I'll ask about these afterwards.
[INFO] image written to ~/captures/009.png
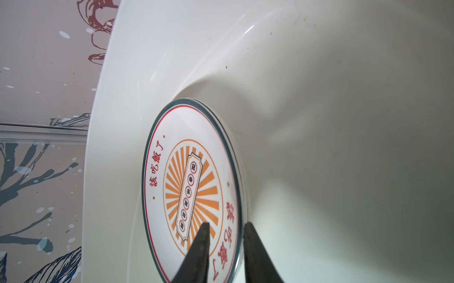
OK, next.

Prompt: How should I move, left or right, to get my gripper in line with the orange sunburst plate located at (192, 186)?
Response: left

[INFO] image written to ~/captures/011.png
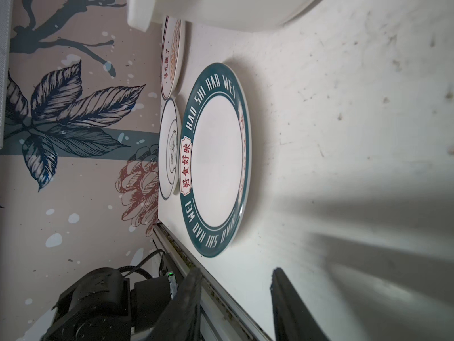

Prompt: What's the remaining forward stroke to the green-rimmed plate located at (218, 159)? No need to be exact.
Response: ~13 centimetres

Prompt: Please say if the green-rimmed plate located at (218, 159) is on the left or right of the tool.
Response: left

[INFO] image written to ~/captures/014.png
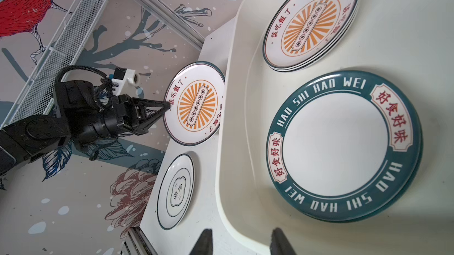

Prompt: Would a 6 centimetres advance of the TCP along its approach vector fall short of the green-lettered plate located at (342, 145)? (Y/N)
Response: Y

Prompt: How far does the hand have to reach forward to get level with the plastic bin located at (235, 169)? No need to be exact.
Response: ~16 centimetres

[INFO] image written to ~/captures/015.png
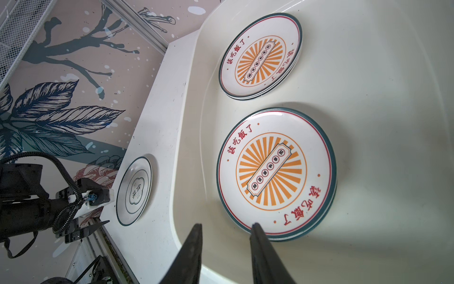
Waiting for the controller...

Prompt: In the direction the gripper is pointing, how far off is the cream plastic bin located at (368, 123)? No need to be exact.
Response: ~13 centimetres

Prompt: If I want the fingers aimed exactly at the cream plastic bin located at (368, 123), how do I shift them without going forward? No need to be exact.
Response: 18 centimetres to the right and 1 centimetre up

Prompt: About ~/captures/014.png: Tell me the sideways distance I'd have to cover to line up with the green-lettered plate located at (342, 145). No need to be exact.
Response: 13 centimetres to the right

